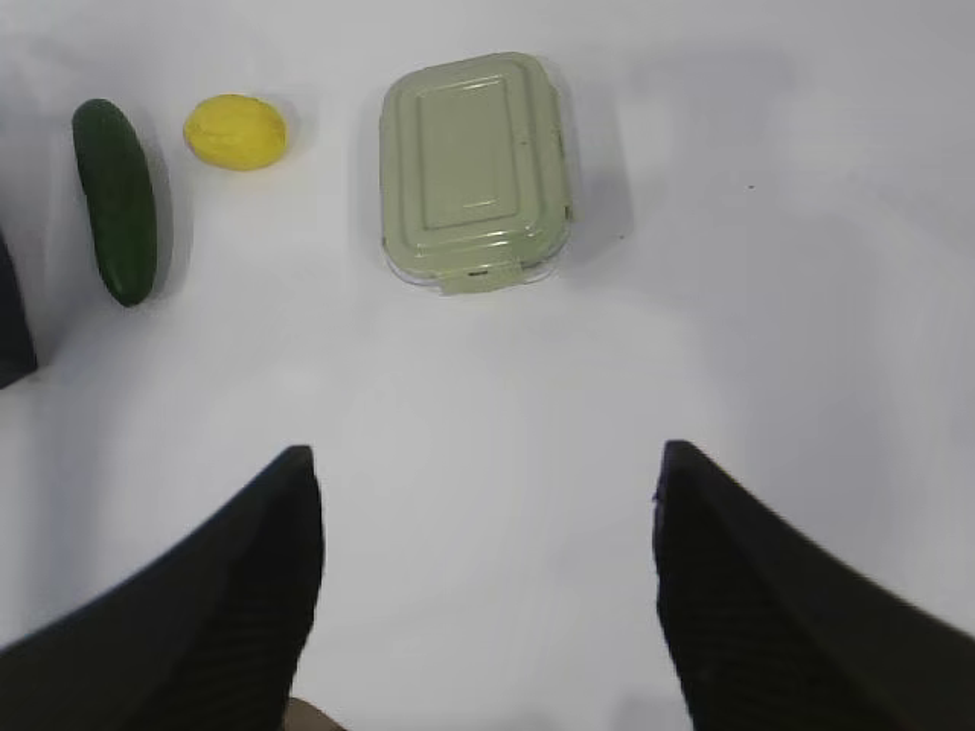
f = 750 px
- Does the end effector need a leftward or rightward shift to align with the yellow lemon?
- Left.
